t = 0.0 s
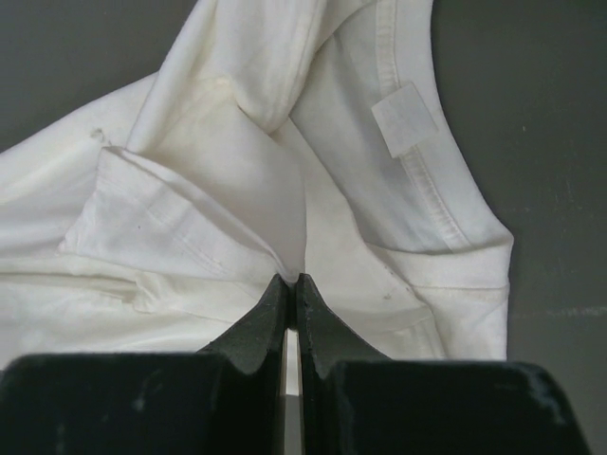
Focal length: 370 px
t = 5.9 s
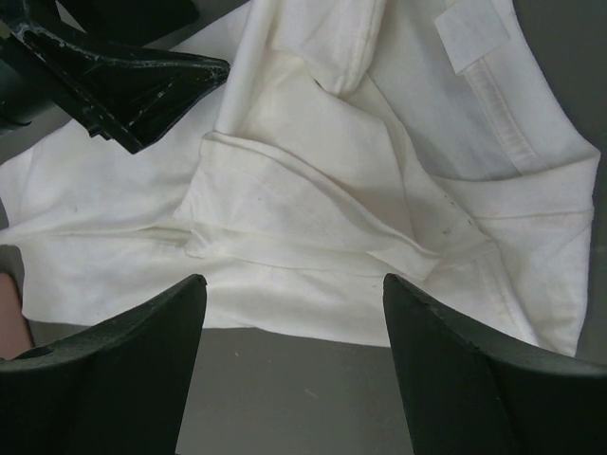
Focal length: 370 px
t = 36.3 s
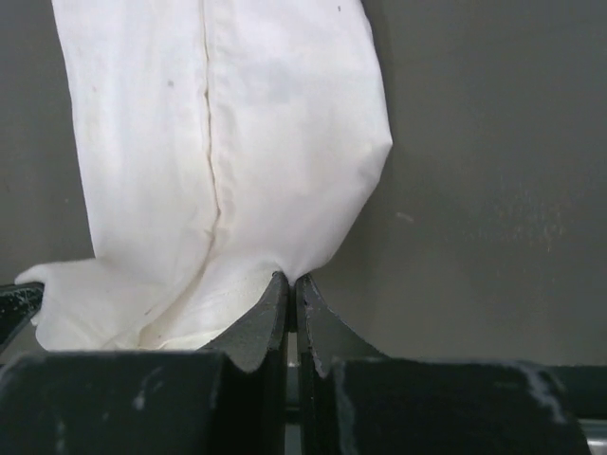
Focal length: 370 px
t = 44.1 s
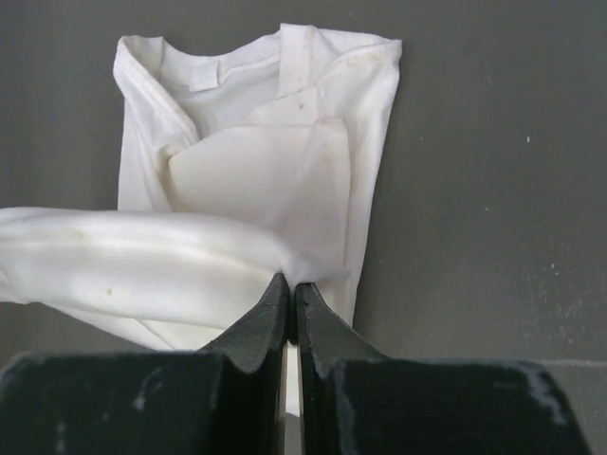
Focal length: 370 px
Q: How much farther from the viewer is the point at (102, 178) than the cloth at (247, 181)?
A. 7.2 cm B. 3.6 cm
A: A
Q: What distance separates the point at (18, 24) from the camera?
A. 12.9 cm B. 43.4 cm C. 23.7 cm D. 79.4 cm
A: B
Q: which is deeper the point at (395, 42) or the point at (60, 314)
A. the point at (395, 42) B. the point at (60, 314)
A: B
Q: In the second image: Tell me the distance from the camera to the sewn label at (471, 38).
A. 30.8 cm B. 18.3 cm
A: B
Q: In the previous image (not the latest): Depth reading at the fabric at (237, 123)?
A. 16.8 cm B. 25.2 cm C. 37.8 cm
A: B
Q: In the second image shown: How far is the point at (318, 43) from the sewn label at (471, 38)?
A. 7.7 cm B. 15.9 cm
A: A
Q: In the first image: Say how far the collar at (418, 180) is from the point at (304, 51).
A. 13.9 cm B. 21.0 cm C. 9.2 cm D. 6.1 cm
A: C
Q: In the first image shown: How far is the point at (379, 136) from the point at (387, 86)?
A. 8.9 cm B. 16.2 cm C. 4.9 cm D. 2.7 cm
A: D
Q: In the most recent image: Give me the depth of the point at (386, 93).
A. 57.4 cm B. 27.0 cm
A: B
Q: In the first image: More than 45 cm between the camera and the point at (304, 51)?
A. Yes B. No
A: B
